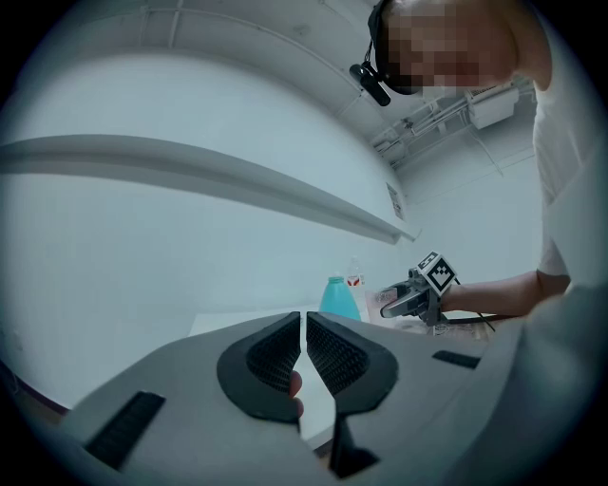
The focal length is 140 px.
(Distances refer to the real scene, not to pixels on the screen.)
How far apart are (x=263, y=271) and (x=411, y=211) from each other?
9.395ft

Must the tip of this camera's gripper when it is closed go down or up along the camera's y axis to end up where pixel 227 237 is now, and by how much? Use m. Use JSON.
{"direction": "up", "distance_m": 0.083}

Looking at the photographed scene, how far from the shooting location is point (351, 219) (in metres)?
1.315

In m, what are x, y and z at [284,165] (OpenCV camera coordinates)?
(-0.119, -0.467, 0.790)

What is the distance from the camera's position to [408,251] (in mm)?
2020

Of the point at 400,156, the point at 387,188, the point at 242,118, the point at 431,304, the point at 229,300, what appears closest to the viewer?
the point at 431,304

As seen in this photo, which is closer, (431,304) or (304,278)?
(431,304)

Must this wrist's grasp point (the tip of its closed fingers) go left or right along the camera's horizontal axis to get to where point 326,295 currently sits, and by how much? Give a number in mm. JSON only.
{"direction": "right", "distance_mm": 27}

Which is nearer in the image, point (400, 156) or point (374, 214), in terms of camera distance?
point (374, 214)

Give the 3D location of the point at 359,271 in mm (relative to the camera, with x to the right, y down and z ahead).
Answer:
(229, 114, 568)

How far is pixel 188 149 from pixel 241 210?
0.422 m

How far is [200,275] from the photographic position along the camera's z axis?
1.825 ft

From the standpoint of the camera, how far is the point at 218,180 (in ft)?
2.279

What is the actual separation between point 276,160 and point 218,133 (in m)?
0.361

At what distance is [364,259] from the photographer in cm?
129.2

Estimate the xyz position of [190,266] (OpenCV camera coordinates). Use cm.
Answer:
(-50.9, 10.2, 53.8)

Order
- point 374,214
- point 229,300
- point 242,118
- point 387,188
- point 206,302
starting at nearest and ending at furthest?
point 206,302 < point 229,300 < point 242,118 < point 374,214 < point 387,188

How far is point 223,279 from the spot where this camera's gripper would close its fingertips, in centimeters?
64.2

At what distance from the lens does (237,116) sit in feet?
2.242

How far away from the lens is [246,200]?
767 millimetres

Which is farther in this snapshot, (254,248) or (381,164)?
(381,164)

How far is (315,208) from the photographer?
1073 mm

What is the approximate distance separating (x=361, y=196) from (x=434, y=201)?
1935 millimetres

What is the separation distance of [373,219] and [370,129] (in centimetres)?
176.2

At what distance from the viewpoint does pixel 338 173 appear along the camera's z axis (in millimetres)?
1129

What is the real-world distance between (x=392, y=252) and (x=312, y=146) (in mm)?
1617

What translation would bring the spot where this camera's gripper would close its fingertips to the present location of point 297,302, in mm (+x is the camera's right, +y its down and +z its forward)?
(-47, 291, 692)
